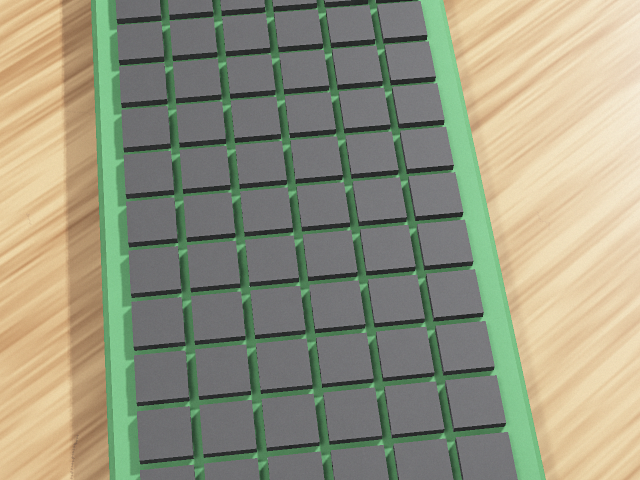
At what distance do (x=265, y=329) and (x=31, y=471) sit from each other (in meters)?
0.084

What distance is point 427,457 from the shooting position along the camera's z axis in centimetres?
40.3

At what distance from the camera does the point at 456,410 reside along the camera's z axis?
0.411 meters

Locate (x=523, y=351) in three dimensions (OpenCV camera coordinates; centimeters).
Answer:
(6.6, 3.6, 44.1)

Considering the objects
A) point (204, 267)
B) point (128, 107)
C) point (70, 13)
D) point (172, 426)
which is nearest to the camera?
point (172, 426)

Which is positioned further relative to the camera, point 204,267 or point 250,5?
point 250,5

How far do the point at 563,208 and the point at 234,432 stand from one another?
0.475ft

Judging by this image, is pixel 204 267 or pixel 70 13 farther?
pixel 70 13

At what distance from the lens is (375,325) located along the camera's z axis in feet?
1.403

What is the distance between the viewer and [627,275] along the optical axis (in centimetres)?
45.6

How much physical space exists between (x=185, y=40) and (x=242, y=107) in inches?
1.43

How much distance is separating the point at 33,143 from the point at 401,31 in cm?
13.8

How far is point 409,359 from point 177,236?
0.288 feet

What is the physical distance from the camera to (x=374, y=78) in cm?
47.6

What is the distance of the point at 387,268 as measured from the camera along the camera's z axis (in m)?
0.437

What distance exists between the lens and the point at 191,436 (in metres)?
0.406

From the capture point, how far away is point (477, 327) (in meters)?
0.426

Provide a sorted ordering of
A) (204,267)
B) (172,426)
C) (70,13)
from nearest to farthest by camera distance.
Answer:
(172,426), (204,267), (70,13)

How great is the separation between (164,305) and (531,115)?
0.509 ft

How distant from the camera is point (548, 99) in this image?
19.45 inches

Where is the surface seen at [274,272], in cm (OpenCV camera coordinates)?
(-1.5, 1.0, 43.5)

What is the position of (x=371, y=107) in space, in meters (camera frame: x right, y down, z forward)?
(0.018, -0.046, 0.470)
